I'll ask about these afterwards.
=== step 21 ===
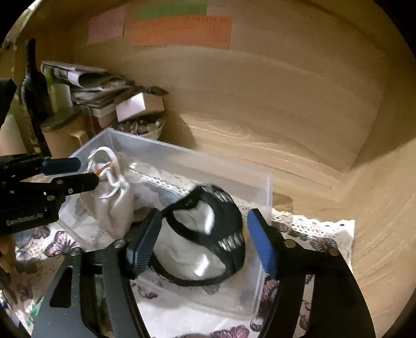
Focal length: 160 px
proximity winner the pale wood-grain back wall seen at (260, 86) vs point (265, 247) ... point (265, 247)
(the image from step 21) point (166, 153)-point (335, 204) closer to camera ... point (166, 153)
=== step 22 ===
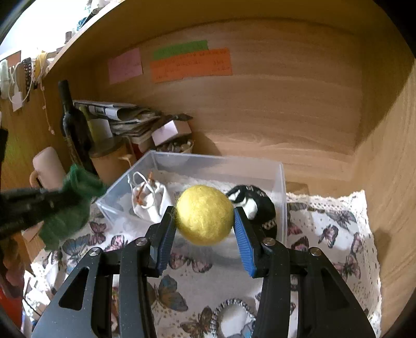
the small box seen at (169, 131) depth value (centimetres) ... 34.9
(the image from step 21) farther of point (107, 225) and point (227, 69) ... point (227, 69)
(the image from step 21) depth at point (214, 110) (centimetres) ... 28.9
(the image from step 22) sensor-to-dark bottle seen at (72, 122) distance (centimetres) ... 25.6
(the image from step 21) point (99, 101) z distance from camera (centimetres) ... 22.5
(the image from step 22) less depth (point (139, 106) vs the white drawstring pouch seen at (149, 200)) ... white drawstring pouch seen at (149, 200)
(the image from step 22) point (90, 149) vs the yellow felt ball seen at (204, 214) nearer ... yellow felt ball seen at (204, 214)
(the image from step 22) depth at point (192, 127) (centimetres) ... 40.4
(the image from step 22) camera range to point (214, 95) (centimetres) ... 33.8
